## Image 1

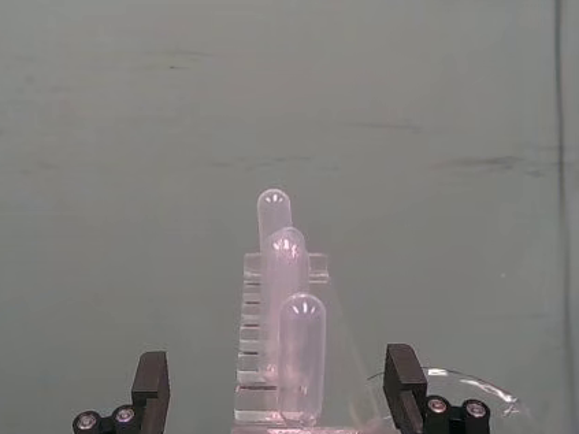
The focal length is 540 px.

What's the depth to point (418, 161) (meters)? 0.718 m
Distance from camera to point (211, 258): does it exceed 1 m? No
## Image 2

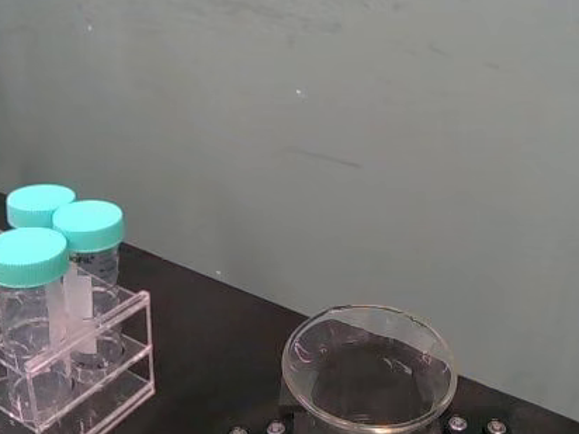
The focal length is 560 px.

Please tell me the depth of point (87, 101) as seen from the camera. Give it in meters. 1.001 m
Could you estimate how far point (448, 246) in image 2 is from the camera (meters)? 0.754 m
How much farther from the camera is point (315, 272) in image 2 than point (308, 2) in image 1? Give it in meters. 0.246 m
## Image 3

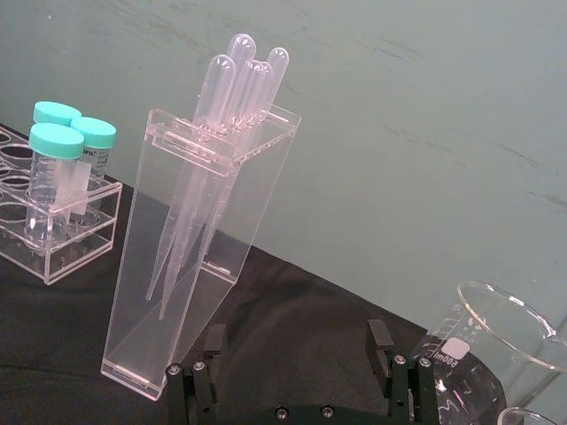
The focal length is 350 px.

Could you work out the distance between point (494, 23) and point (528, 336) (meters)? 0.531 m
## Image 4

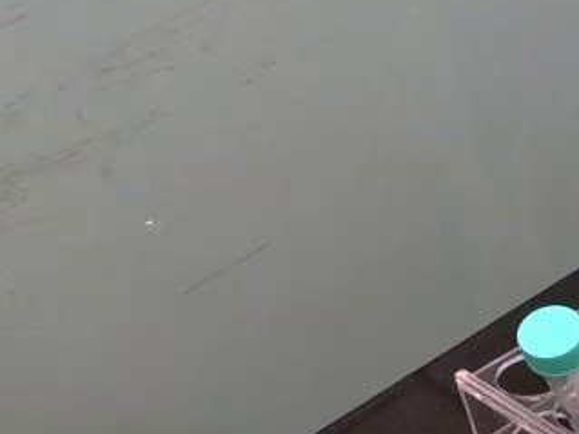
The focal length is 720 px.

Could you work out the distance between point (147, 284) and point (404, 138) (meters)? 0.336 m
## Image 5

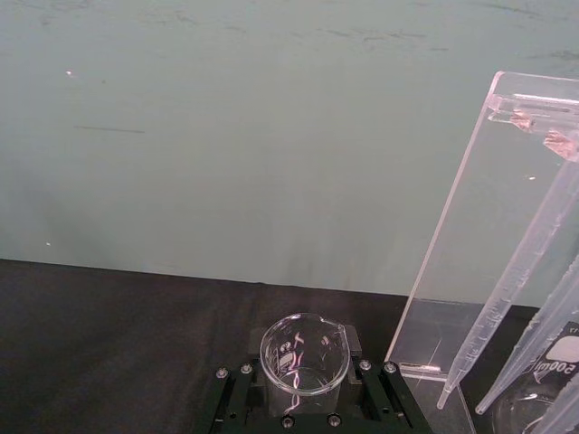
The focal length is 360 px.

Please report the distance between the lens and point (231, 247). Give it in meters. 0.756 m
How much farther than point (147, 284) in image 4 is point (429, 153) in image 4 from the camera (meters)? 0.117 m
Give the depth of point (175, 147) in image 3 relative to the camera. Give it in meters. 0.164 m
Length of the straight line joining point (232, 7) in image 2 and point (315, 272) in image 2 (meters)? 0.422 m
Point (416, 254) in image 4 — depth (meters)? 0.878 m
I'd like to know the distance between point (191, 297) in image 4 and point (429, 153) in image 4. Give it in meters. 0.326 m
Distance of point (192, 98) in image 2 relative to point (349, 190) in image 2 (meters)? 0.289 m
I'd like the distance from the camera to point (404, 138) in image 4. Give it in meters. 0.840 m
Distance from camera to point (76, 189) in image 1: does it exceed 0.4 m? Yes
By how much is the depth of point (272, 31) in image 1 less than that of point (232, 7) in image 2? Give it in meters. 0.122 m
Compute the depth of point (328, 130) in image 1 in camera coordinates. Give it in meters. 0.695 m
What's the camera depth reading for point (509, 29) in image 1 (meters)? 0.688 m
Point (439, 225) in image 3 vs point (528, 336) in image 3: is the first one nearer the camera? No
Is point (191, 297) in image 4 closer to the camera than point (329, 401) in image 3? No
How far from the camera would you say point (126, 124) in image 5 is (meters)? 0.598 m
